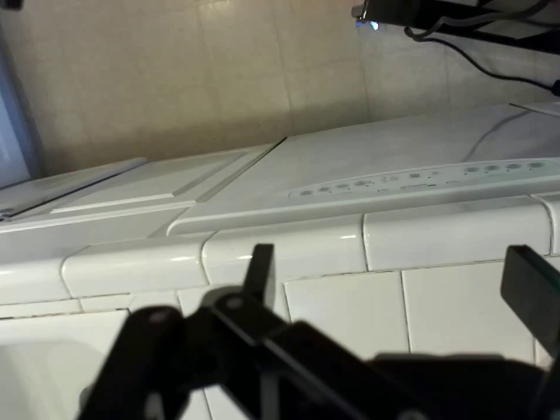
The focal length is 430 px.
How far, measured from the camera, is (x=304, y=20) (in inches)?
47.51

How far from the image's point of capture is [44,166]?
1.51m

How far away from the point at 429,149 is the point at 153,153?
0.99 m

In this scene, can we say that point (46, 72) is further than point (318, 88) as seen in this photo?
Yes

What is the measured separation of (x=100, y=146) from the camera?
4.772 ft

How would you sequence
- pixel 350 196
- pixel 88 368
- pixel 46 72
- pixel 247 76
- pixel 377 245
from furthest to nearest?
pixel 46 72
pixel 247 76
pixel 88 368
pixel 350 196
pixel 377 245

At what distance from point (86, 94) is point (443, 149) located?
3.903 ft

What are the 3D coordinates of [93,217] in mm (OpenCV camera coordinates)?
(-274, 11, 656)

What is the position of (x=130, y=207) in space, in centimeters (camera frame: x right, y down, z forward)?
(-22.7, -0.3, 67.3)

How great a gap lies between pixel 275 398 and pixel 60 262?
0.43 m

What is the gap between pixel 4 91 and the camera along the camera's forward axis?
1381 mm

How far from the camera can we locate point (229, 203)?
1.789 ft

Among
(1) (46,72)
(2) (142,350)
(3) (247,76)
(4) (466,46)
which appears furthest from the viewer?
(1) (46,72)

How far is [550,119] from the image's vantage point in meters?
0.75

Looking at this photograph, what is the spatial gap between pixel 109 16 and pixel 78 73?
208 mm

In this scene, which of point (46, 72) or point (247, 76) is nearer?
point (247, 76)

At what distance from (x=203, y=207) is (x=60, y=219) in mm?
286

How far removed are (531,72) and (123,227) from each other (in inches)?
43.64

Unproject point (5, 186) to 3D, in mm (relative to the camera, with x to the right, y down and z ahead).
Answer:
(-802, -69, 1321)

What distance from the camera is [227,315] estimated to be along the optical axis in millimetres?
111

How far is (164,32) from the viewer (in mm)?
1305

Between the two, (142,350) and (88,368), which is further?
(88,368)

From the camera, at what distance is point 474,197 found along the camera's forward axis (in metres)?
0.39
